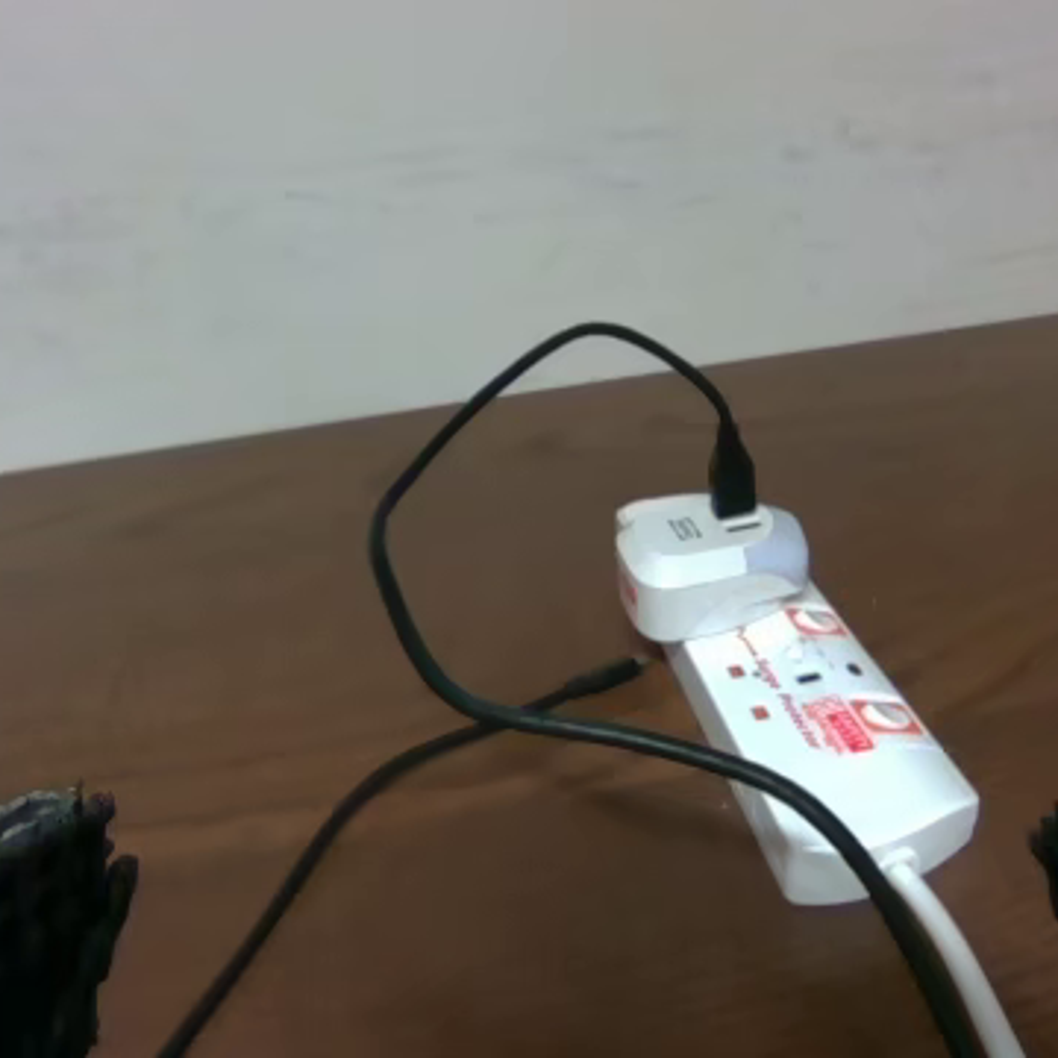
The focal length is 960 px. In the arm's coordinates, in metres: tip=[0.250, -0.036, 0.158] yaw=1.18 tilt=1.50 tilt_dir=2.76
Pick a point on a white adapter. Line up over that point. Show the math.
White adapter: pixel (715, 571)
Going straight down, the gripper lands: below the picture
Offset right in the picture ≈ 0.045 m
Offset up in the picture ≈ 0.221 m
Picture right, in the arm's axes = (cos(yaw), sin(yaw)) = (cos(1.18), sin(1.18)) = (0.381, 0.925)
Picture up, in the arm's axes = (-sin(yaw), cos(yaw)) = (-0.925, 0.381)
Move = offset right × picture right + offset up × picture up = 0.045 × (0.381, 0.925) + 0.221 × (-0.925, 0.381) = (-0.187, 0.126) m
Target = tip + move = (0.250, -0.036) + (-0.187, 0.126) = (0.063, 0.090) m
Length of the move = √((-0.187)² + 0.126²) = 0.225 m
Already lined up (within 0.02 m)? 0.225 ≥ 0.02, so no
